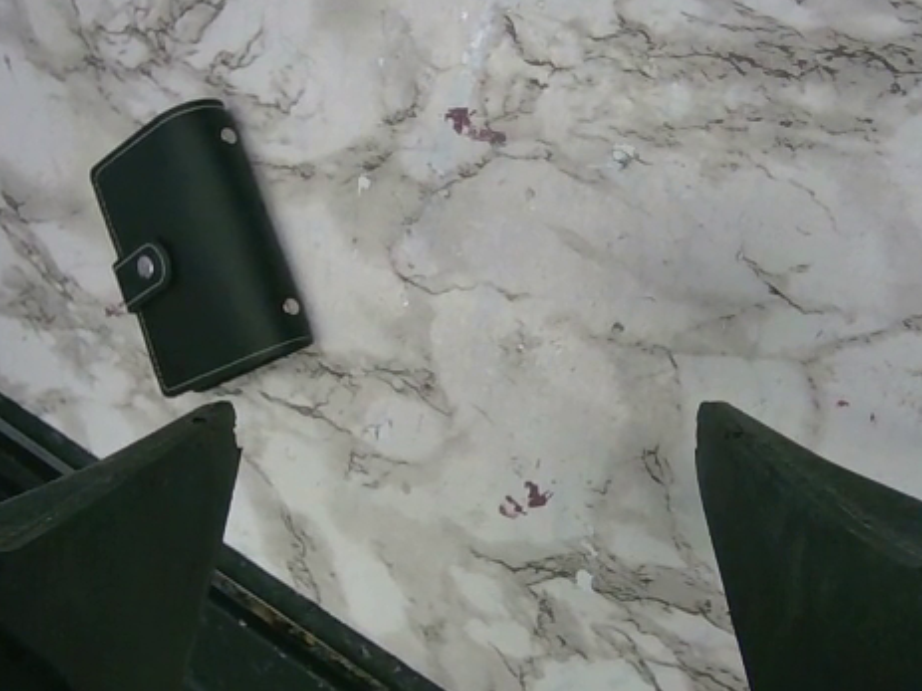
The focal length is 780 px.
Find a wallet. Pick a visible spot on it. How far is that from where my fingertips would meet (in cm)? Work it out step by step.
Where the fingertips would meet: at (463, 421), depth ~ 14.9 cm
Wallet: at (202, 267), depth ~ 30.8 cm
Ahead = object depth - fingertip depth = 30.8 - 14.9 = 15.9 cm
Right of the fingertips ~ -11.0 cm
Down from the fingertips ~ -3.9 cm
Distance = sqrt(ahead**2 + right**2 + down**2) = sqrt(15.9**2 + (-11.0)**2 + (-3.9)**2) = 19.7 cm
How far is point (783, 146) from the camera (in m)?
0.229
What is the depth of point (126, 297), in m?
0.328
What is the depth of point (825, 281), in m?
0.229
